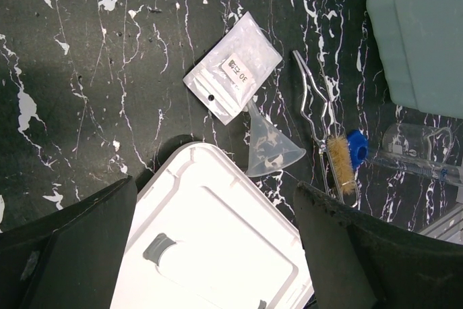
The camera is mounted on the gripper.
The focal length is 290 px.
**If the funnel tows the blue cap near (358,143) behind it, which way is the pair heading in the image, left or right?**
Left

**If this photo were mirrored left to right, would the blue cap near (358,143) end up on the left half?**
Yes

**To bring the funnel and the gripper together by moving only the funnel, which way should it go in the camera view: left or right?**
Left

